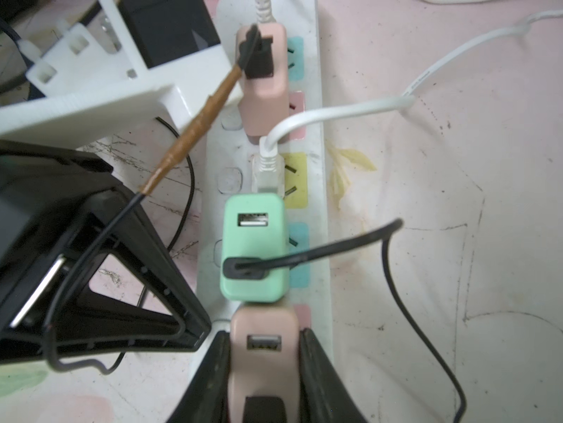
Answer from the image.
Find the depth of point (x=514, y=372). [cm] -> 15.0 cm
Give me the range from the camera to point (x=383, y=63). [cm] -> 19.8 cm
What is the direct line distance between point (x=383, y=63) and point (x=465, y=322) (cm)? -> 18.2 cm
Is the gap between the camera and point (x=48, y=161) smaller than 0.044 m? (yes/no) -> No
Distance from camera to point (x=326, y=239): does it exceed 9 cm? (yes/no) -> Yes
